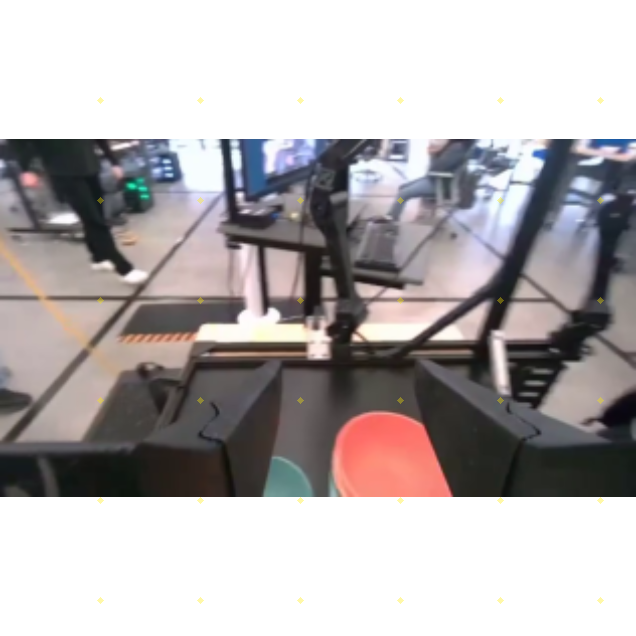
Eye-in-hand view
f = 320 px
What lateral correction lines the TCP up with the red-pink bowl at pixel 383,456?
Right 7.4 centimeters.
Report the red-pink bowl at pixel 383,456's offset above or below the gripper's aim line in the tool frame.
Down 26.8 centimeters.
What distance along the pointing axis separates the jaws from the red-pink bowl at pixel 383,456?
Approximately 25.2 centimeters.
